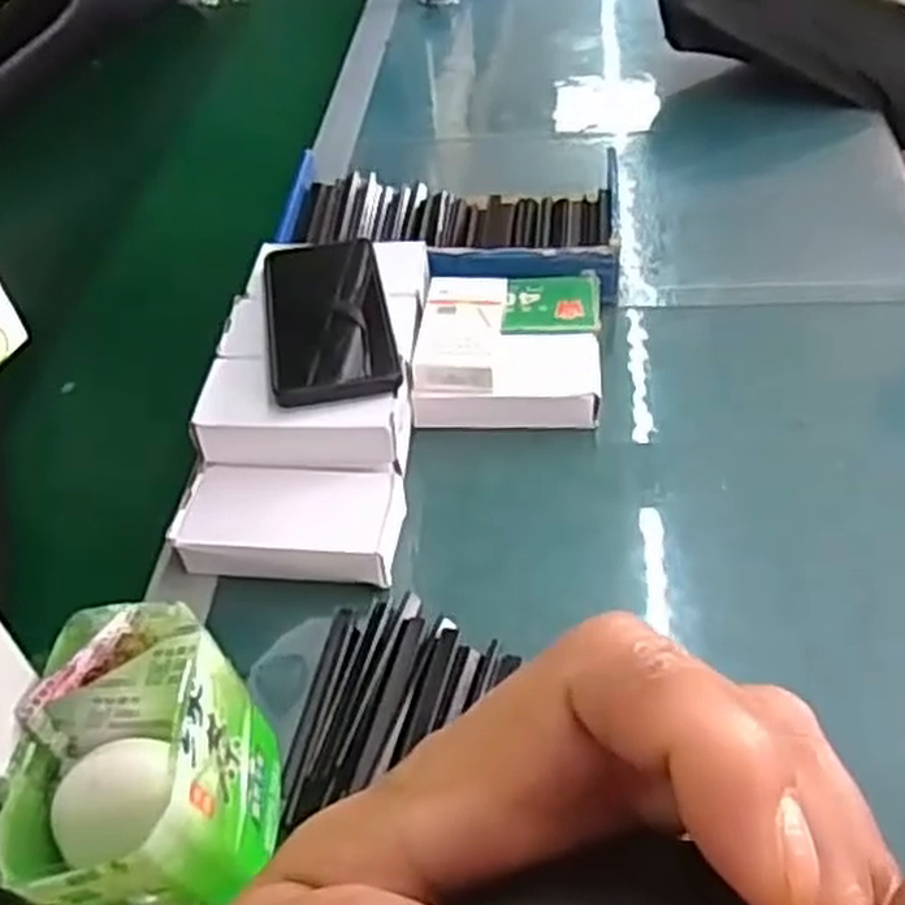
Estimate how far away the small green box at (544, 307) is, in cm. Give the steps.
Edges: (504, 308), (600, 305)
True span ≈ 6.8 cm
Apparent span = sqrt((600 - 504)^2 + (308 - 305)^2) = 96 px
Focal length ≈ 960 px
Distance = focal length * true span / apparent span = 960 * 6.8 / 96 = 68.0 cm
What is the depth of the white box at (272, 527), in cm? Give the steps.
Edges: (176, 515), (401, 531)
True span ≈ 13.3 cm
Apparent span = sqrt((401 - 176)^2 + (531 - 515)^2) = 226 px
Distance = focal length * true span / apparent span = 960 * 13.3 / 226 = 56.5 cm
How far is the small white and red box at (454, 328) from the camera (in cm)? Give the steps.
Edges: (459, 277), (459, 392)
True span ≈ 7.8 cm
Apparent span = 392 - 277 = 115 px
Distance = focal length * true span / apparent span = 960 * 7.8 / 115 = 65.1 cm
